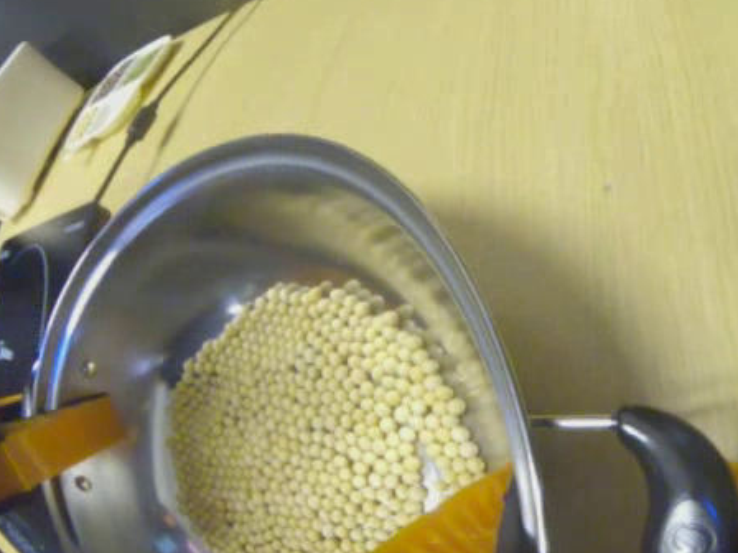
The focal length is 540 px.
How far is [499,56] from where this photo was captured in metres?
0.292

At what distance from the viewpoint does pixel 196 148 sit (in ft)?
1.388

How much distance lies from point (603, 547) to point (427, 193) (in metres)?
0.202

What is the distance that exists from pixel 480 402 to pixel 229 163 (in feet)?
0.473

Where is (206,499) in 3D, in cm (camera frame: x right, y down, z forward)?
(-10.3, 13.1, 26.0)

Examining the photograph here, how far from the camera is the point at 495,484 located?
4.98 inches

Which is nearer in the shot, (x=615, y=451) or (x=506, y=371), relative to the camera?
(x=506, y=371)

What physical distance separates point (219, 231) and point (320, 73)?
0.200 m

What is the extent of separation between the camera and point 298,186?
20.0cm

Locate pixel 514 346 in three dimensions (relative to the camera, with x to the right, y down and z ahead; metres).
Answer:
(0.058, 0.033, 0.209)

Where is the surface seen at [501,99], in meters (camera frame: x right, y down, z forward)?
(0.068, -0.112, 0.274)

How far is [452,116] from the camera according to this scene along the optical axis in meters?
0.286

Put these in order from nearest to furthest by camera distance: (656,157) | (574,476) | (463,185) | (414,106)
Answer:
(574,476) < (656,157) < (463,185) < (414,106)

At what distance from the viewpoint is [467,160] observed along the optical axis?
10.45 inches

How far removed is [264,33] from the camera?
477 millimetres

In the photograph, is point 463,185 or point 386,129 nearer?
point 463,185

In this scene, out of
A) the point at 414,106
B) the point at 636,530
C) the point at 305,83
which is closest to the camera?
the point at 636,530

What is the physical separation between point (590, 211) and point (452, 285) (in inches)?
4.51

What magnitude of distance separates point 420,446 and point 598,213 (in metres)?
0.137

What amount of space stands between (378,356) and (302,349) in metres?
0.044

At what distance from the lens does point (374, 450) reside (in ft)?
0.705

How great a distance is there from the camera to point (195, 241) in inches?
9.94

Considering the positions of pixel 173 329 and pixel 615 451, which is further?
pixel 173 329
